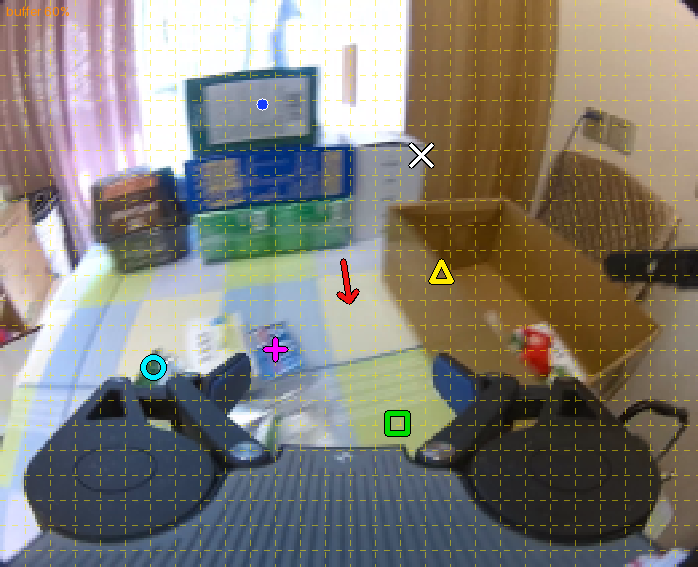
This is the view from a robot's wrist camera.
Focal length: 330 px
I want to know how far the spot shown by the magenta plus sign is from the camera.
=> 35.6 centimetres.
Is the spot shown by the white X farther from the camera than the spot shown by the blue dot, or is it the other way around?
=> The spot shown by the white X.
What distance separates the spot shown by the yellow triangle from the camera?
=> 31.8 centimetres.
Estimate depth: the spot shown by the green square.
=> 31.4 centimetres.
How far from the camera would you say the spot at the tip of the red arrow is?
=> 47.3 centimetres.
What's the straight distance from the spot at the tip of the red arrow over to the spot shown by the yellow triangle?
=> 18.3 centimetres.
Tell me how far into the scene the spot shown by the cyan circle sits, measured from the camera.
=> 31.5 centimetres.
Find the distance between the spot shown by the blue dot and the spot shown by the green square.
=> 45.5 centimetres.
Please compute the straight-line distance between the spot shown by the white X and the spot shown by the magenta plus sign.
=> 41.4 centimetres.
